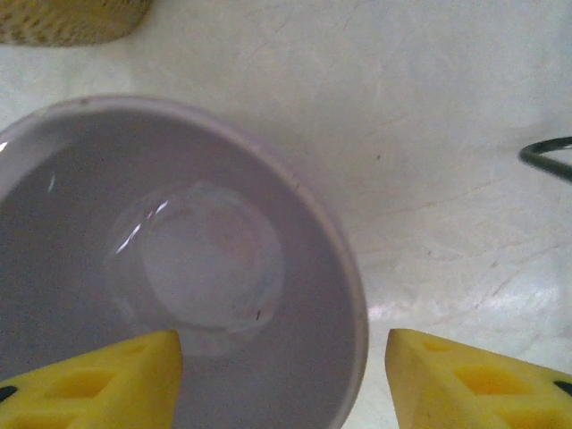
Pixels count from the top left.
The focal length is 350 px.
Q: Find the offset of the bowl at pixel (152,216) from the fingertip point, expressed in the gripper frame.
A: left: 2.2 in, up: 0.3 in, forward: 2.5 in
